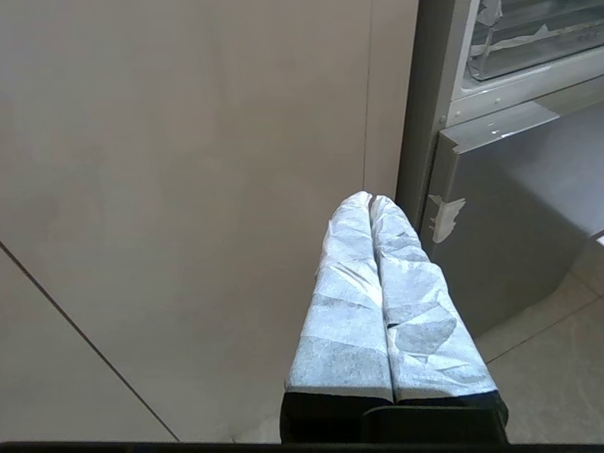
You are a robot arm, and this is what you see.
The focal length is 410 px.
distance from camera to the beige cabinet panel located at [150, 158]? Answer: 42.2 centimeters
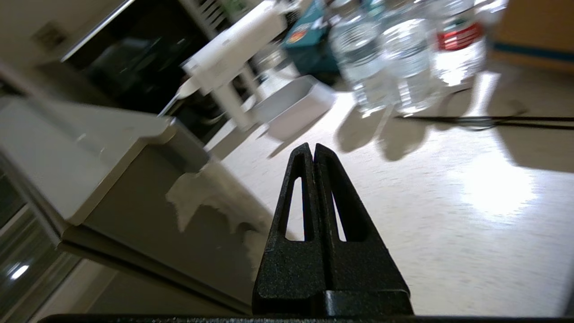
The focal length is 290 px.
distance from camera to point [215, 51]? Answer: 57.5 centimeters
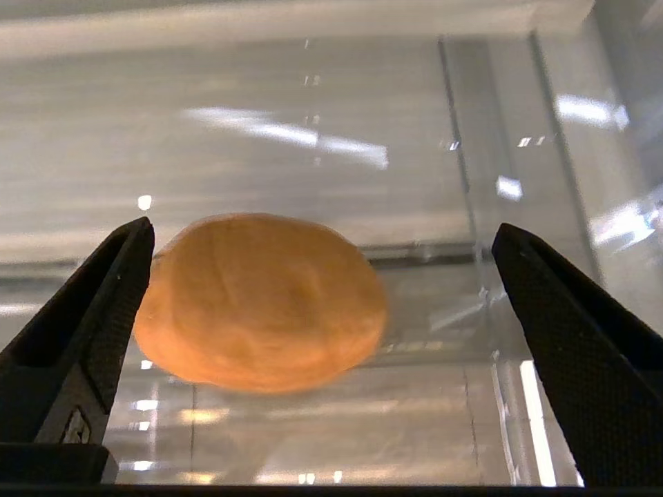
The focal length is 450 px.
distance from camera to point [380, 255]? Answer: 23.0 centimeters
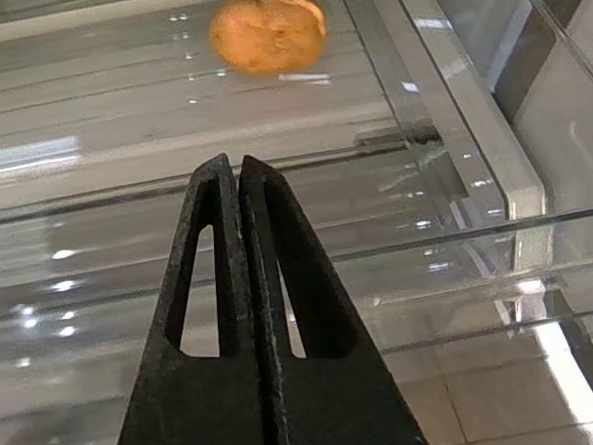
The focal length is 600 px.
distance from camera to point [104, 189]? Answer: 44.6 centimeters
